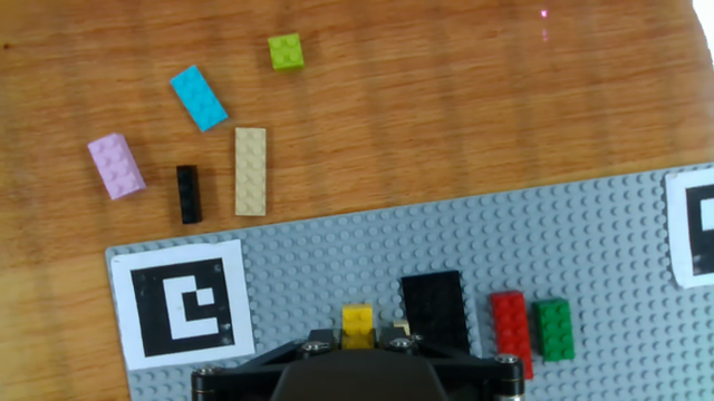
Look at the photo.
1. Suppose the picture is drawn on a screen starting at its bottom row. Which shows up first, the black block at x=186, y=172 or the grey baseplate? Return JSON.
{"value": "the grey baseplate"}
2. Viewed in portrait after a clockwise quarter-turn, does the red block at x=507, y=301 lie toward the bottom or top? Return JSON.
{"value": "bottom"}
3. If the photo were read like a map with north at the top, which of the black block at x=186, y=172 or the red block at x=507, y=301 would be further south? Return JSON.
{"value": "the red block"}
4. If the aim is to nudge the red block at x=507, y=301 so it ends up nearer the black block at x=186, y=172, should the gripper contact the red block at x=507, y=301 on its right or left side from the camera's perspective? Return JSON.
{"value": "right"}
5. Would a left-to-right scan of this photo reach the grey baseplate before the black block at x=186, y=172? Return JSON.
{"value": "no"}
